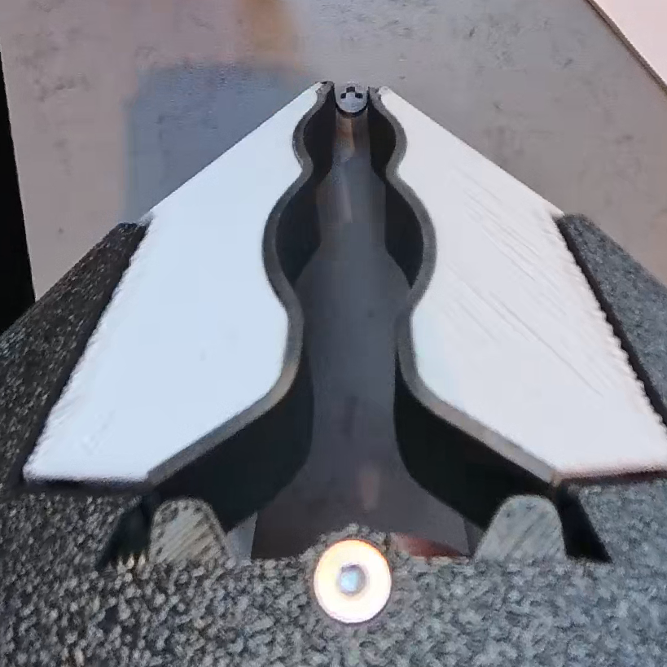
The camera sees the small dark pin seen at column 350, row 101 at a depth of 6 in.
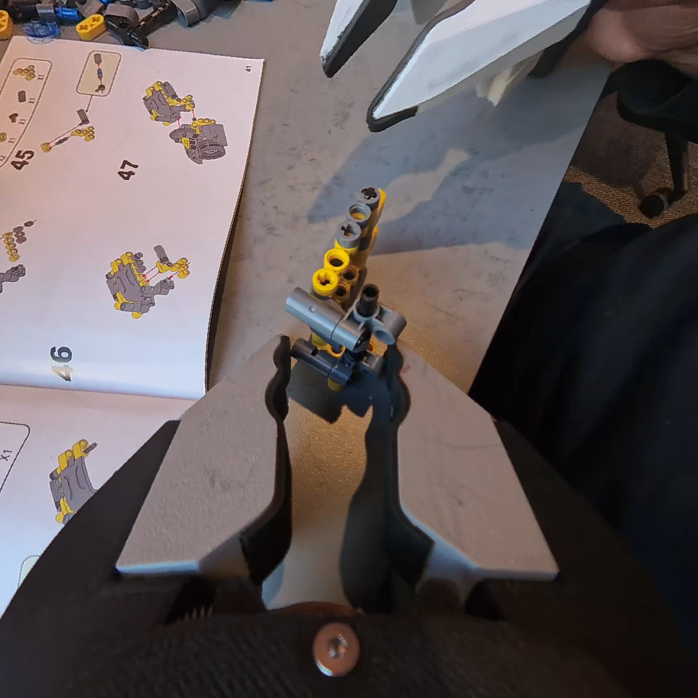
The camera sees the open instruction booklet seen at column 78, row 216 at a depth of 6 in.
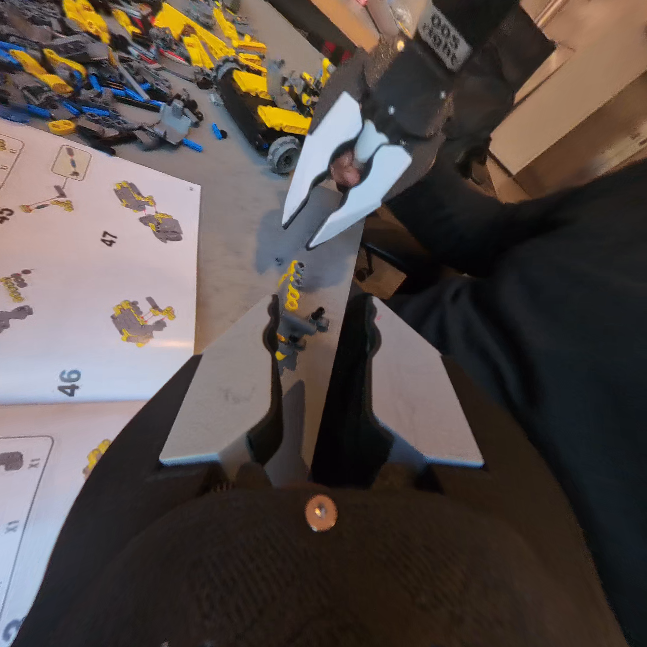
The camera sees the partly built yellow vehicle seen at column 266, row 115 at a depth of 11 in.
